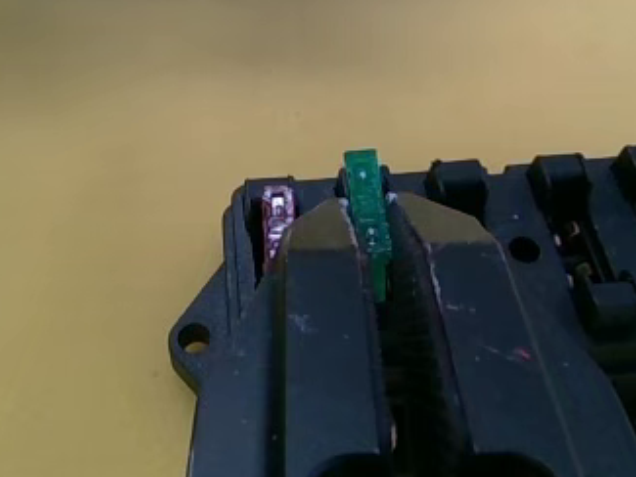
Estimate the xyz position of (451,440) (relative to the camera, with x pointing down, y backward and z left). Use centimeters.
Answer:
(1.6, -6.4, -1.1)

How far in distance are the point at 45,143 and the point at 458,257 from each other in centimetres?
11.3

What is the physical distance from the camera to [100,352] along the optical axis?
0.451 feet

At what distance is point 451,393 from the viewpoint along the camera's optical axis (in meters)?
0.07

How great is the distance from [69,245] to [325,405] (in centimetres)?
9.9

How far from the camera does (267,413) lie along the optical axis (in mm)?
64

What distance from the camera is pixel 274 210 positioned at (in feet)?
0.39

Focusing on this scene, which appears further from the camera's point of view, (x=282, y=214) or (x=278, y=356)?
(x=282, y=214)

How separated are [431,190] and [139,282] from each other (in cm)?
5.8

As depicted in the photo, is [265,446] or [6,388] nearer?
[265,446]

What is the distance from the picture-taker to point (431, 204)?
3.90 inches

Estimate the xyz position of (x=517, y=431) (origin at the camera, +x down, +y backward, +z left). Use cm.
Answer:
(1.5, -6.3, -1.6)

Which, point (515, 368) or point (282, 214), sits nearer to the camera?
point (515, 368)

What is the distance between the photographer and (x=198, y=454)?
0.205 feet

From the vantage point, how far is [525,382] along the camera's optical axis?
2.60 inches

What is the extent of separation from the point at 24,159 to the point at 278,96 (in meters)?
0.06

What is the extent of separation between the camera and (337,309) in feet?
0.23

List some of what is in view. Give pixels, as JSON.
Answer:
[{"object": "green fuse", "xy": [361, 200]}]
